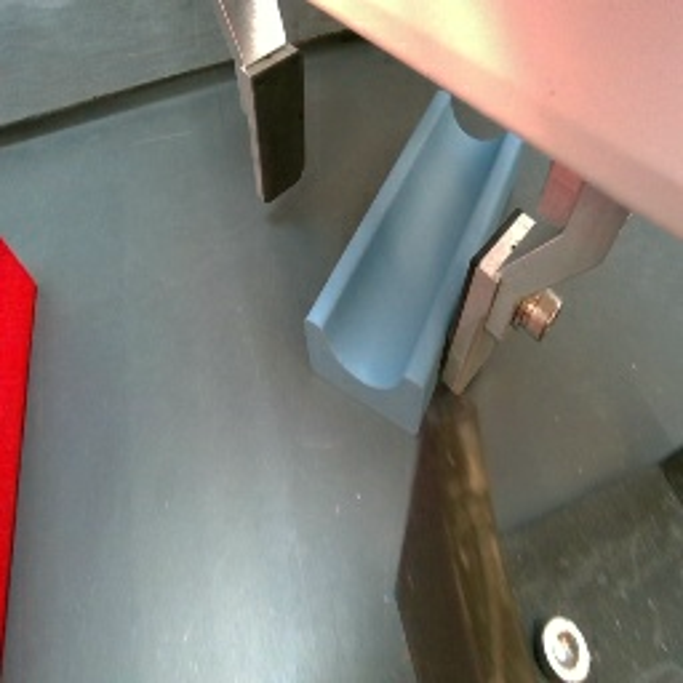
1. What's the distance to point (196, 49) from the camera position (inches)? No need to be exact.
around 9 in
2. How far apart are point (196, 49) and point (57, 569) in real space, point to point (inches)? No need to be exact.
around 8 in
3. Need depth of point (57, 569) from the camera. (Unit: inches) No need to be exact.
around 5 in
4. how far away is point (30, 126) from point (230, 81)
(Unit: inches) No need to be exact.
around 4 in
5. How far apart, point to point, are point (521, 652) and point (121, 633) (inches)? No need to be exact.
around 4 in
6. Camera-to-point (121, 633) range (inches)? No need to be exact.
around 4 in
7. Estimate how far from the lens point (30, 126) is. (Unit: inches) No need to be exact.
around 8 in
8. Quick one: depth of point (132, 561) (inches)? No need to be exact.
around 5 in
